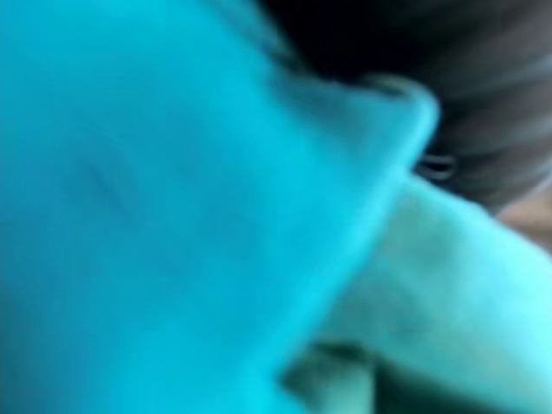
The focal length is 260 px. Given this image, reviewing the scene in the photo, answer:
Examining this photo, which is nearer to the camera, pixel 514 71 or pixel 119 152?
pixel 119 152

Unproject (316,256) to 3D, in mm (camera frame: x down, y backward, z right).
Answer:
(11, -60, 9)

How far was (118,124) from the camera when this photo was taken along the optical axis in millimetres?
63

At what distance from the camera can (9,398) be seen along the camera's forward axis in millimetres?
49

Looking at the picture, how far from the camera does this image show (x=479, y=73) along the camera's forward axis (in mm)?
85

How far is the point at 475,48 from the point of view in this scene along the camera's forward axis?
0.264 ft

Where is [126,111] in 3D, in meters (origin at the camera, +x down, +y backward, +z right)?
(-0.022, -0.063, -0.035)

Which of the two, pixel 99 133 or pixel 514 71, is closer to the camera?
pixel 99 133

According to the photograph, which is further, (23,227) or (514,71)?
(514,71)

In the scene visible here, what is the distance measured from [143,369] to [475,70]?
12.3cm

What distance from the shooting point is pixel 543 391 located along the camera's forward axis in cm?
5.4

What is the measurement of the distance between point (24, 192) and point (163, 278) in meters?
0.034

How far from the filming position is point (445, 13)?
0.076 m

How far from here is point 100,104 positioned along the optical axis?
63 millimetres

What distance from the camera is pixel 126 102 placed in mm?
64

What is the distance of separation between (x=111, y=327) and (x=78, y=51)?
0.203ft

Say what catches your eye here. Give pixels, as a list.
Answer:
- green cloth [156, 189]

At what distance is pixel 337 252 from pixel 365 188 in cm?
1.7
